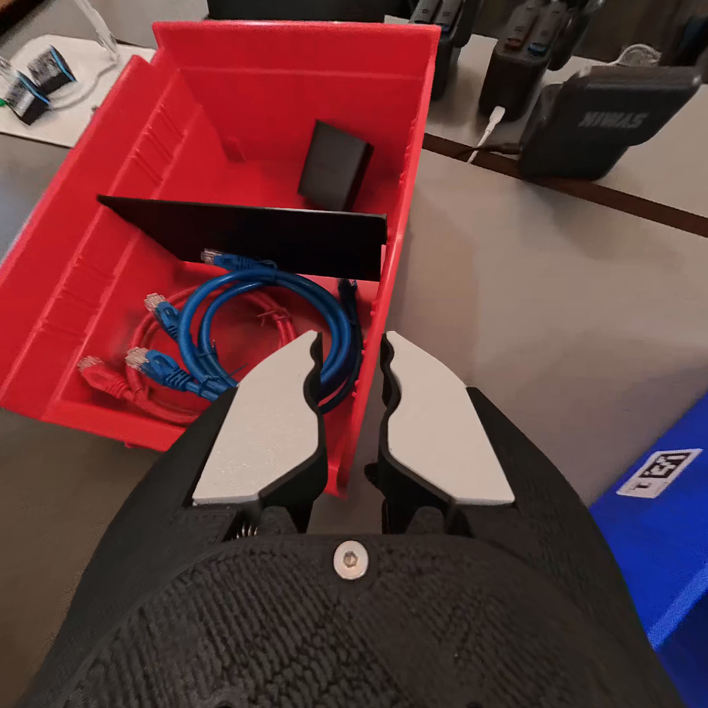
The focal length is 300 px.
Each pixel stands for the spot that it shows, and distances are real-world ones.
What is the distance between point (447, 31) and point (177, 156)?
0.265 meters

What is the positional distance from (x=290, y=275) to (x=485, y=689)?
21.9 centimetres

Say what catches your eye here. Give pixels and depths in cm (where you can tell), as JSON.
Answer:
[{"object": "black divider", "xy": [276, 241], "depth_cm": 20.4}, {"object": "small black box", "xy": [333, 168], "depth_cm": 25.0}, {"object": "red bin", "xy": [96, 268], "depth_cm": 20.6}, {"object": "blue bin", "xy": [666, 536], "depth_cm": 12.7}, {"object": "red cable", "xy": [111, 383]}]

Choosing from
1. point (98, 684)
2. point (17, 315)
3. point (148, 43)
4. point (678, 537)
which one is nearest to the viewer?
point (98, 684)

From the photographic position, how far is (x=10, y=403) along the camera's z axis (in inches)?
6.87

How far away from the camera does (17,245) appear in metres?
0.172

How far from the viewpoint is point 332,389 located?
19.2 centimetres

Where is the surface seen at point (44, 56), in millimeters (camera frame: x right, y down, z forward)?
(-372, -357, 357)

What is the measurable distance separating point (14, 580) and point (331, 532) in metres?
0.230

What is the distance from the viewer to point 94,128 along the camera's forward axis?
195 millimetres

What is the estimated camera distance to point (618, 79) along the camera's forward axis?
0.187 meters

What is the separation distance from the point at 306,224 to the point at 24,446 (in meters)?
0.290

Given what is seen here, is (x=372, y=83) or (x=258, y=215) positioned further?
(x=372, y=83)

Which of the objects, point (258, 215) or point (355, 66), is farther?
point (355, 66)

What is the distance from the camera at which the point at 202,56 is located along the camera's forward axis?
0.753ft

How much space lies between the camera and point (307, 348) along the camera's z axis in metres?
0.113

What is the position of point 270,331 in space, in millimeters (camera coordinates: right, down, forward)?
(-69, -18, 245)

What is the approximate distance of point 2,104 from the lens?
36.6 cm
